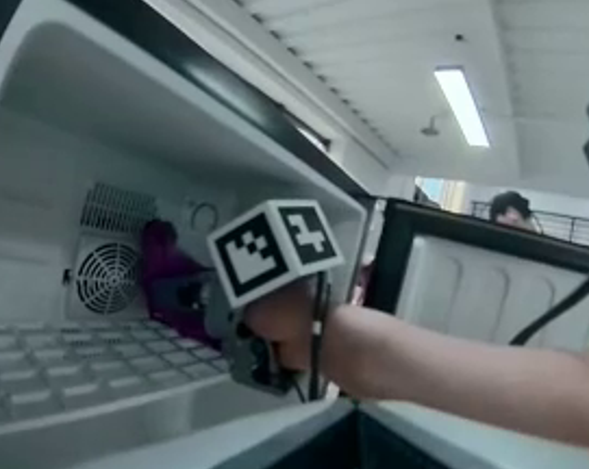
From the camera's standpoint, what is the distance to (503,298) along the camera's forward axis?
318mm

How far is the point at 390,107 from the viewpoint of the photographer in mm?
3130

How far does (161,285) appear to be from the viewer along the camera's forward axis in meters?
0.314

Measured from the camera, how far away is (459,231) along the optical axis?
33.3 cm

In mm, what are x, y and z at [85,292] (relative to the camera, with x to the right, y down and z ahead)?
(-218, 58, 315)

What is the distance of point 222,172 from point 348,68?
9.204ft

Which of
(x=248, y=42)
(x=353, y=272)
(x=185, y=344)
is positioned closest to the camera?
(x=185, y=344)

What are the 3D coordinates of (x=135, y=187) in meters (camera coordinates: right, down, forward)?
(-0.175, -0.051, 0.348)

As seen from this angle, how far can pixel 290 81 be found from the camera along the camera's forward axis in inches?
113.50

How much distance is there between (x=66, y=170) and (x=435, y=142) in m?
3.840

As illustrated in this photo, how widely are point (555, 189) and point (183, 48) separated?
13.866ft

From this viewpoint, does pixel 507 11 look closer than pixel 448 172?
Yes

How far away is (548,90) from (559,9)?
82.1cm

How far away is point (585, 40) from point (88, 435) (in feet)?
8.596

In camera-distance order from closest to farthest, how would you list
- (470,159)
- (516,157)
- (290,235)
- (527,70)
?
1. (290,235)
2. (527,70)
3. (516,157)
4. (470,159)

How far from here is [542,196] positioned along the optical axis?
3227 millimetres

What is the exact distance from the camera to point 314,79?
298.7 cm

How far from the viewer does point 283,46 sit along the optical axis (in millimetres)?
2632

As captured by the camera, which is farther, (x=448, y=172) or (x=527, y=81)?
(x=448, y=172)

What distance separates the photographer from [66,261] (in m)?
0.297

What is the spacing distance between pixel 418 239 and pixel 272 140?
21.4cm

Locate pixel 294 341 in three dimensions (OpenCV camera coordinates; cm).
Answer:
(-0.1, 8.9, 26.2)
